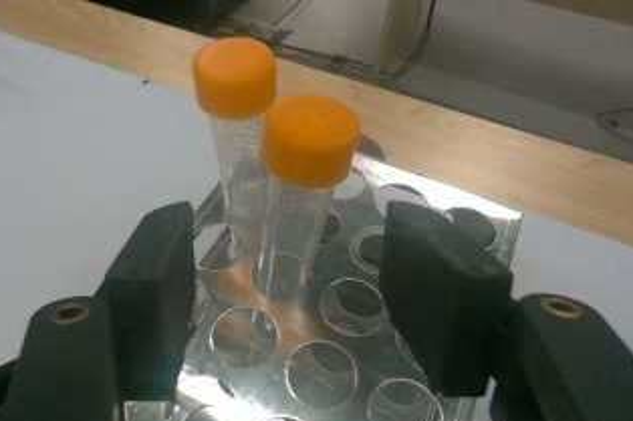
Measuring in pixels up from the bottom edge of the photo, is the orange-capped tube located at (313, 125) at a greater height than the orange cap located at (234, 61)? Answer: no
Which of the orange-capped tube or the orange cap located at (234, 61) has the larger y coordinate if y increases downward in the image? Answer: the orange-capped tube
